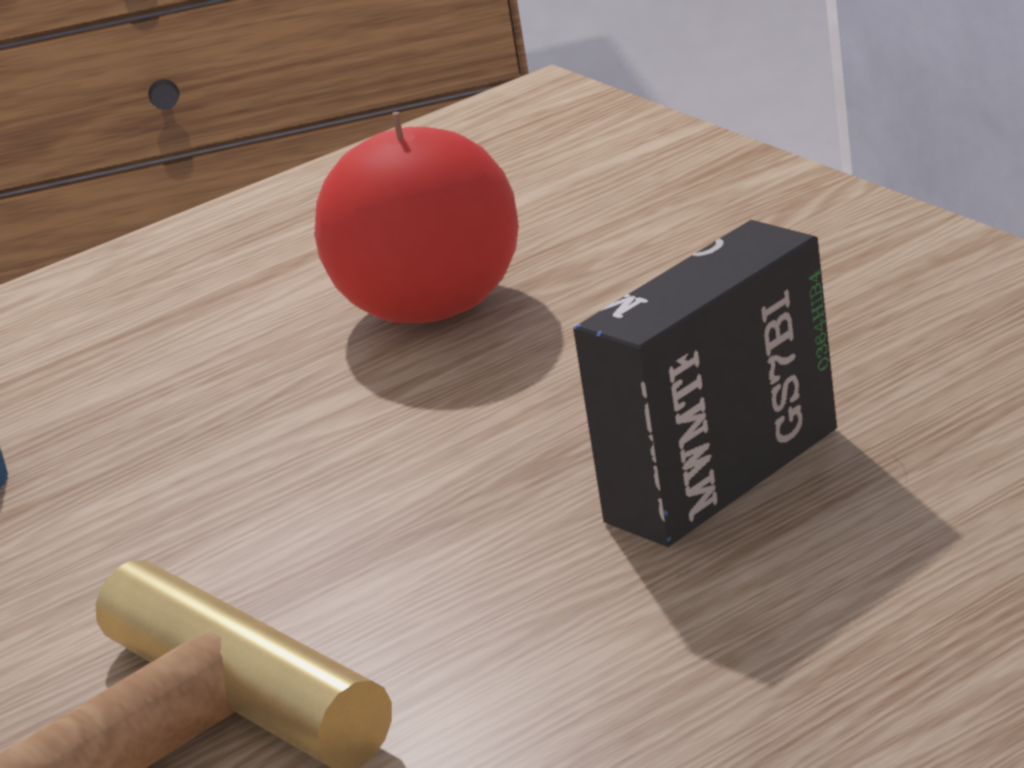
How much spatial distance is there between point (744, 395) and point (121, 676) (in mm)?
212

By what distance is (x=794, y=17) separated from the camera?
10.160 feet

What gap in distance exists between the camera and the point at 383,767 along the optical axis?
2.267 feet

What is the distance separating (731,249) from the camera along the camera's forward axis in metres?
0.783

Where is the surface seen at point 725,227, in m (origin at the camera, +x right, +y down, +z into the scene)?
(0.084, -0.061, 0.967)

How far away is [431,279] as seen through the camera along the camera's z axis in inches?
35.25

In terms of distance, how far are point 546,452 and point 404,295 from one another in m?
0.101

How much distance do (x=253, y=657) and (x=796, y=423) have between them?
0.202 m

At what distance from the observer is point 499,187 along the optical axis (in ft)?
2.980

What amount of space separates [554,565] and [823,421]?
4.21 inches

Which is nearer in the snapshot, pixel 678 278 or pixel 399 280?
pixel 678 278

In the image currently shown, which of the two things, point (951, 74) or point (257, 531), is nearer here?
point (257, 531)

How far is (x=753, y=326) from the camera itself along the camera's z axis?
771mm

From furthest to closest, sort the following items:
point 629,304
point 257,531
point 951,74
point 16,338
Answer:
point 951,74 > point 16,338 > point 257,531 > point 629,304

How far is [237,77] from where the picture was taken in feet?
7.291

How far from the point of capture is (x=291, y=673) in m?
0.693

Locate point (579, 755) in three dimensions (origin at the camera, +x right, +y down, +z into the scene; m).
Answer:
(0.019, 0.103, 0.682)

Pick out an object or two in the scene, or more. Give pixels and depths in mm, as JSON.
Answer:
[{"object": "box", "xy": [707, 380], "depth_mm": 761}]
